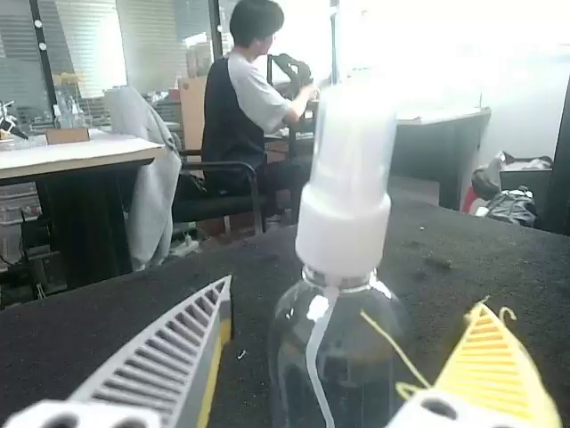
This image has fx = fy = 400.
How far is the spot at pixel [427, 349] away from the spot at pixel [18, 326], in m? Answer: 0.269m
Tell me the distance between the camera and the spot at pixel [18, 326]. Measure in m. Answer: 0.279m
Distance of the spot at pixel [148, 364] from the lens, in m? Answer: 0.088m
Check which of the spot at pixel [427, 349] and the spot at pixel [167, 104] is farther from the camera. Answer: The spot at pixel [167, 104]
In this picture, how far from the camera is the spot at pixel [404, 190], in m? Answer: 2.095m
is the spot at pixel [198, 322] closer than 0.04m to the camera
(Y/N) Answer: N
